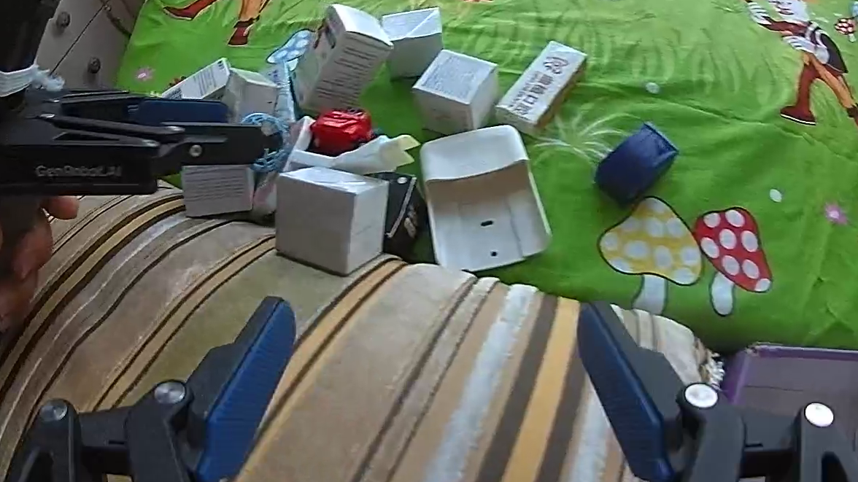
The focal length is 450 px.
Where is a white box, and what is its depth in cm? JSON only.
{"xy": [330, 213], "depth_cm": 19.6}
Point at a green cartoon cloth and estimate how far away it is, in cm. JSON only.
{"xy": [777, 39], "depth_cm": 31.6}
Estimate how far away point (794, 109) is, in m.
0.270
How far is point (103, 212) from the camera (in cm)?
23.1
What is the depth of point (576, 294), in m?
0.232
